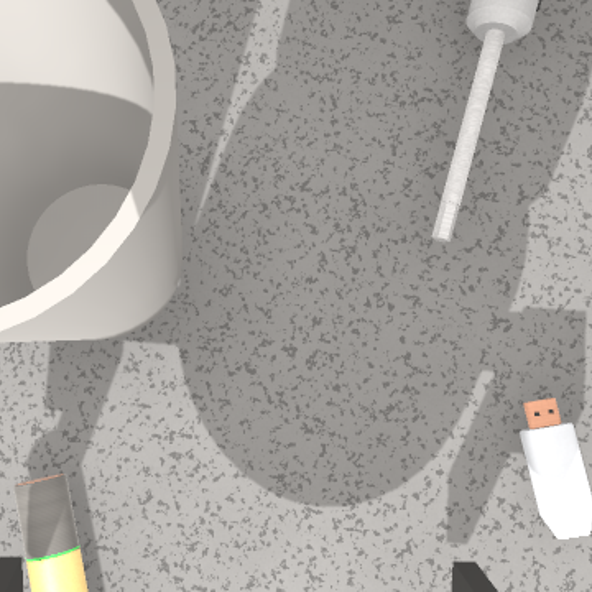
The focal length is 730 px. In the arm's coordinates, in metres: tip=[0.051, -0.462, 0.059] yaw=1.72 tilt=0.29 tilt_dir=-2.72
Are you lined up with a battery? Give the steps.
Battery: pixel (50, 535)
Spot straight below the gripper: (238, 565)
Gap right in the picture ≈ -0.048 m
Gap up in the picture ≈ 0.009 m
Picture right, in the arm's axes = (cos(yaw), sin(yaw)) = (cos(1.72), sin(1.72)) = (-0.149, 0.989)
Picture up, in the arm's axes = (-sin(yaw), cos(yaw)) = (-0.989, -0.149)
Move = gap right * picture right + gap up * picture up = -0.048 * (-0.149, 0.989) + 0.009 * (-0.989, -0.149) = (-0.002, -0.049) m
Goal = tip + move = (0.051, -0.462) + (-0.002, -0.049) = (0.049, -0.511) m
Length of the move = sqrt((-0.002)^2 + (-0.049)^2) = 0.049 m
Lined up (within 0.02 m)? 0.049 >= 0.02, so no
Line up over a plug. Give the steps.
Plug: pixel (556, 471)
Spot straight below the gripper: (238, 565)
Gap right in the picture ≈ 0.082 m
Gap up in the picture ≈ 0.026 m
Picture right, in the arm's axes = (cos(yaw), sin(yaw)) = (cos(1.72), sin(1.72)) = (-0.149, 0.989)
Picture up, in the arm's axes = (-sin(yaw), cos(yaw)) = (-0.989, -0.149)
Move = gap right * picture right + gap up * picture up = 0.082 * (-0.149, 0.989) + 0.026 * (-0.989, -0.149) = (-0.038, 0.077) m
Goal = tip + move = (0.051, -0.462) + (-0.038, 0.077) = (0.013, -0.385) m
Length of the move = sqrt((-0.038)^2 + 0.077^2) = 0.086 m
Lined up before the move (within 0.02 m)? 0.086 >= 0.02, so no
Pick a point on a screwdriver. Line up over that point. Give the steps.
Screwdriver: pixel (495, 32)
Spot straight below the gripper: (238, 565)
Gap right in the picture ≈ 0.071 m
Gap up in the picture ≈ 0.144 m
Picture right, in the arm's axes = (cos(yaw), sin(yaw)) = (cos(1.72), sin(1.72)) = (-0.149, 0.989)
Picture up, in the arm's axes = (-sin(yaw), cos(yaw)) = (-0.989, -0.149)
Move = gap right * picture right + gap up * picture up = 0.071 * (-0.149, 0.989) + 0.144 * (-0.989, -0.149) = (-0.153, 0.049) m
Goal = tip + move = (0.051, -0.462) + (-0.153, 0.049) = (-0.102, -0.413) m
Length of the move = sqrt((-0.153)^2 + 0.049^2) = 0.161 m
Lined up before the move (within 0.02 m)? 0.161 >= 0.02, so no
